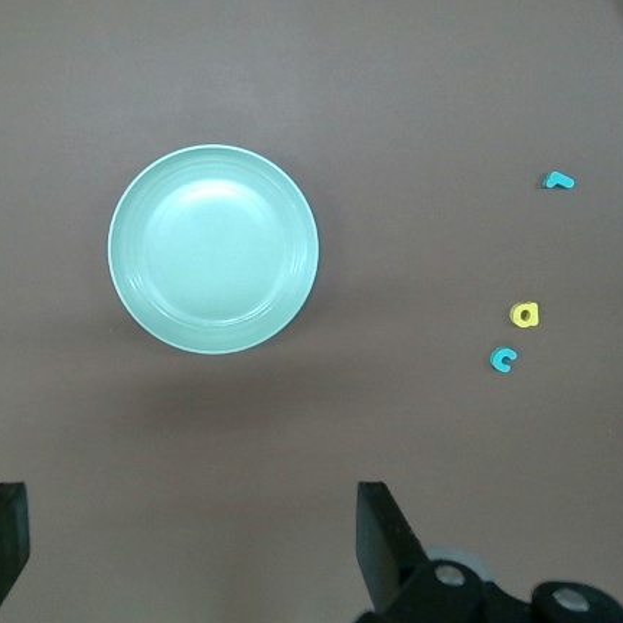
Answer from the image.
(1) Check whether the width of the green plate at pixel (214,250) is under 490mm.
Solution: Yes
